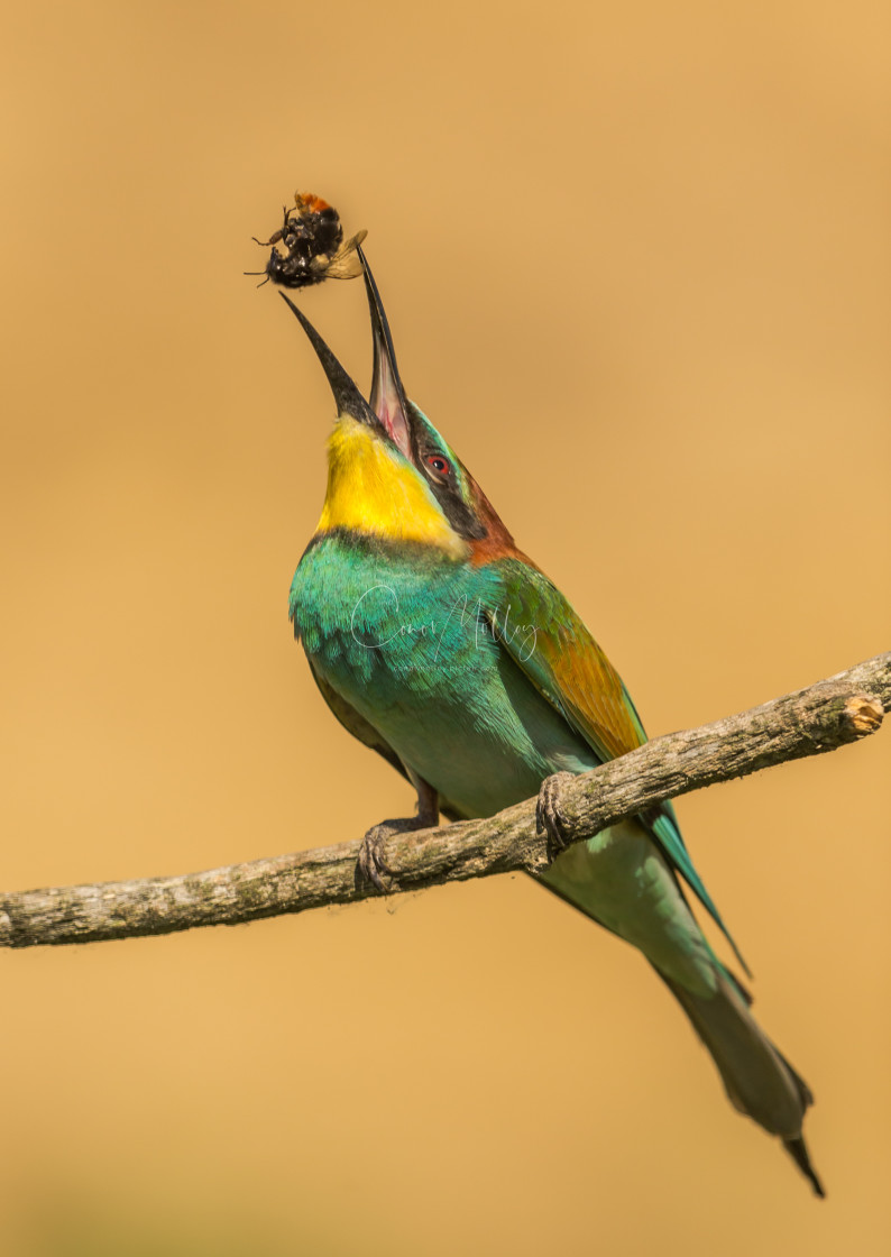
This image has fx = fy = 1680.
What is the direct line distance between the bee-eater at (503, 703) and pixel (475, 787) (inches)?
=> 1.0 in
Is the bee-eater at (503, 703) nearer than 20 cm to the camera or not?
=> No
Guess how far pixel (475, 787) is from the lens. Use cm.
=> 41.8 cm
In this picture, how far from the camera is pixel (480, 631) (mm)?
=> 401 mm
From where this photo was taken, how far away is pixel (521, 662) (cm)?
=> 40.2 cm
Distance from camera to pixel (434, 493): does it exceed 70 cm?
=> No
